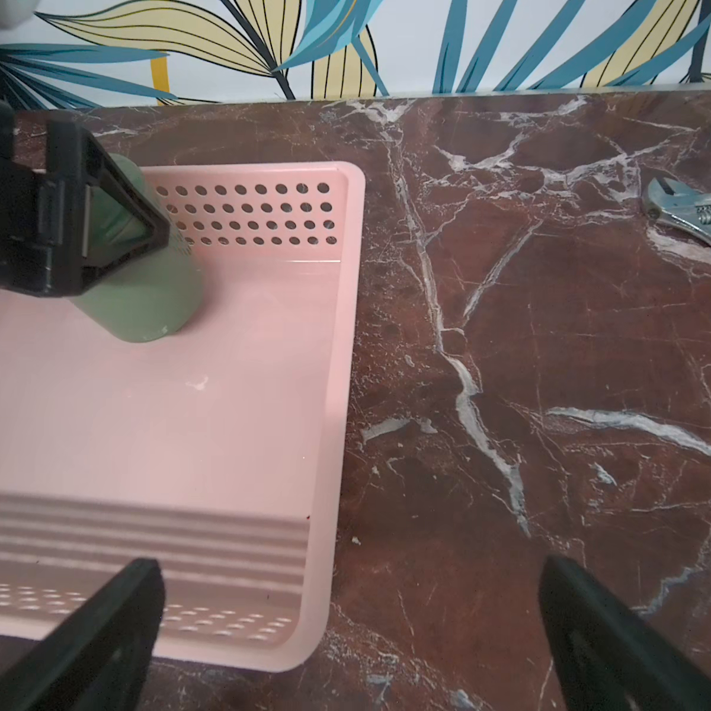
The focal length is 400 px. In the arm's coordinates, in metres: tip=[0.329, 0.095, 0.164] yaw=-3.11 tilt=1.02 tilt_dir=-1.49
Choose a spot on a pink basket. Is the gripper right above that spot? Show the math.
Pink basket: pixel (21, 450)
Where the gripper would land: (371, 599)
Offset right in the picture ≈ -0.245 m
Offset up in the picture ≈ 0.082 m
Picture right, in the arm's axes = (cos(yaw), sin(yaw)) = (cos(-3.11), sin(-3.11)) = (-1.000, -0.032)
Picture up, in the arm's axes = (-sin(yaw), cos(yaw)) = (0.032, -1.000)
Move = offset right × picture right + offset up × picture up = -0.245 × (-1.000, -0.032) + 0.082 × (0.032, -1.000) = (0.248, -0.074) m
New position = tip + move = (0.329, 0.095) + (0.248, -0.074) = (0.577, 0.021) m
Length of the move = √(0.248² + (-0.074)²) = 0.259 m
Lined up (within 0.02 m)? 0.259 ≥ 0.02, so no
